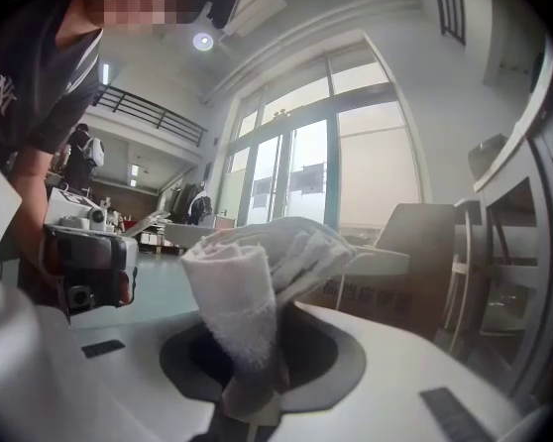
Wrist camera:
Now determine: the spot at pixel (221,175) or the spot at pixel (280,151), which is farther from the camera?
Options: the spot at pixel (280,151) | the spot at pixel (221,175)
the spot at pixel (221,175)
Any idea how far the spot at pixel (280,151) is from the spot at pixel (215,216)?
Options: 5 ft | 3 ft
5 ft
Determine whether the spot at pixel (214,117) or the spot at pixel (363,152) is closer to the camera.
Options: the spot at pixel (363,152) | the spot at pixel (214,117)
the spot at pixel (363,152)
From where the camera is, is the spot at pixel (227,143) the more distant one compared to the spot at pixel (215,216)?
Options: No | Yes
Yes
